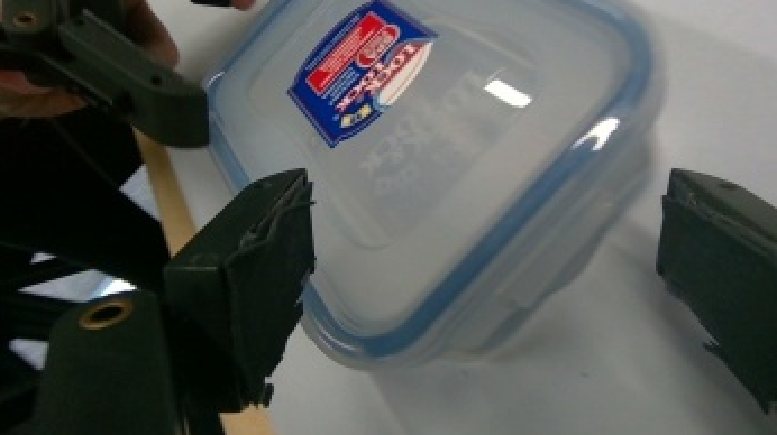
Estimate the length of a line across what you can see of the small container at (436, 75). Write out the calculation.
Real size ≈ 12.5 cm
Edges: (263, 12), (585, 263)
Apparent size = √((585 − 263)² + (263 − 12)²) = 408 px
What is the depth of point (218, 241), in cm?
6.6
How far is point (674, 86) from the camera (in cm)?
13.9
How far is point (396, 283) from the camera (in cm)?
9.2
